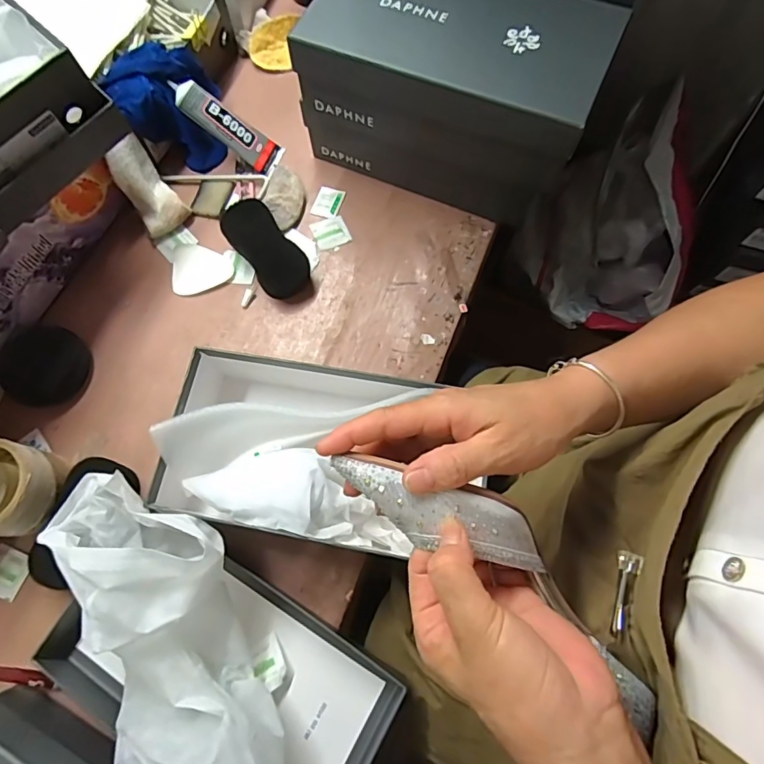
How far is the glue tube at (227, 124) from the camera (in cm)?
64.2
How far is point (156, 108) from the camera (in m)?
0.584
